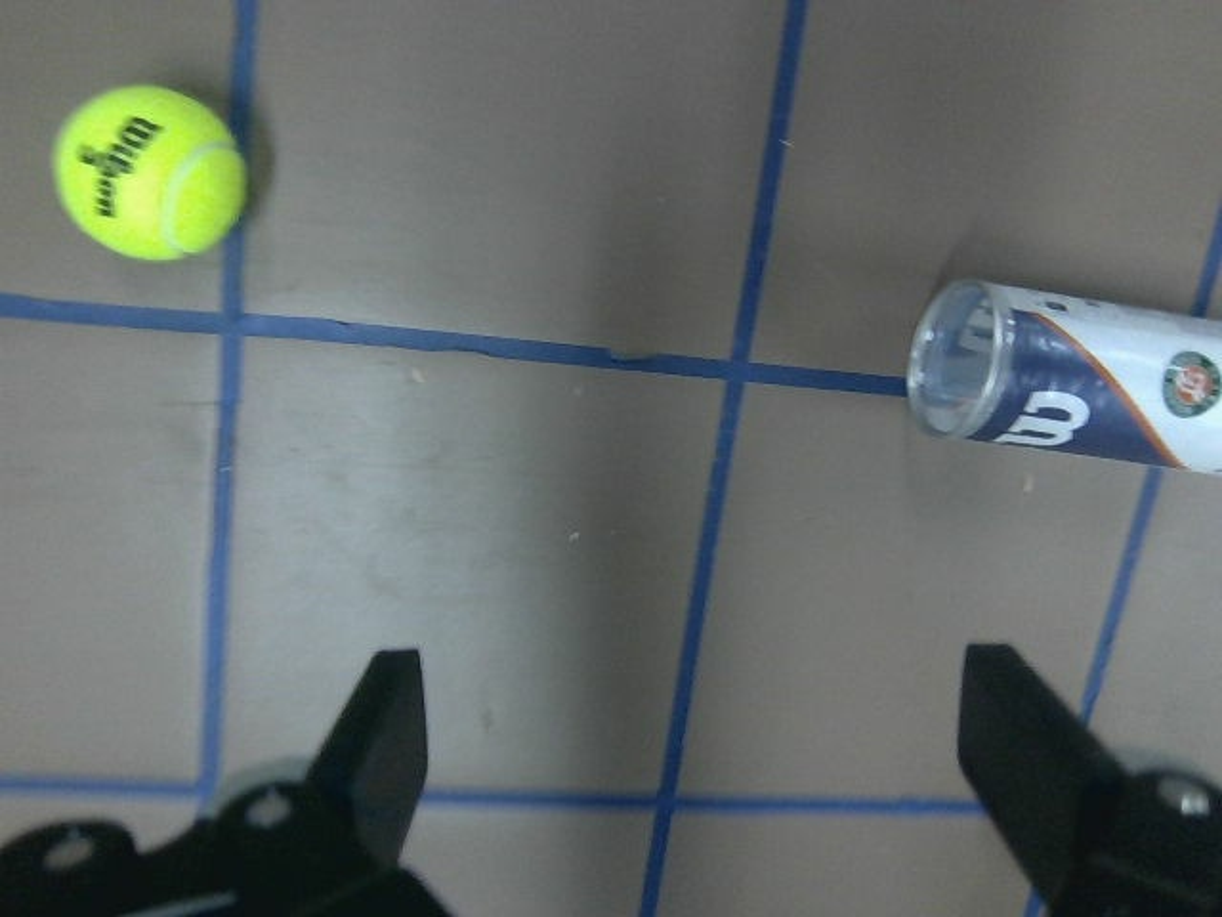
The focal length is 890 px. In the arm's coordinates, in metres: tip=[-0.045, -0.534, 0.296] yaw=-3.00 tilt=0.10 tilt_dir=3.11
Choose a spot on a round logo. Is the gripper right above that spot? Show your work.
Round logo: pixel (1190, 377)
Going straight down, the gripper lands at: (604, 405)
Gap right in the image ≈ 0.258 m
Gap up in the image ≈ 0.015 m
Image right, in the arm's axes = (cos(yaw), sin(yaw)) = (cos(-3.00), sin(-3.00)) = (-0.990, -0.141)
Image up, in the arm's axes = (-sin(yaw), cos(yaw)) = (0.141, -0.990)
Move = gap right × image right + gap up × image up = 0.258 × (-0.990, -0.141) + 0.015 × (0.141, -0.990) = (-0.253, -0.051) m
Goal = tip + move = (-0.045, -0.534) + (-0.253, -0.051) = (-0.298, -0.585) m
Distance to move = √((-0.253)² + (-0.051)²) = 0.258 m
Lined up (within 0.02 m)? 0.258 ≥ 0.02, so no
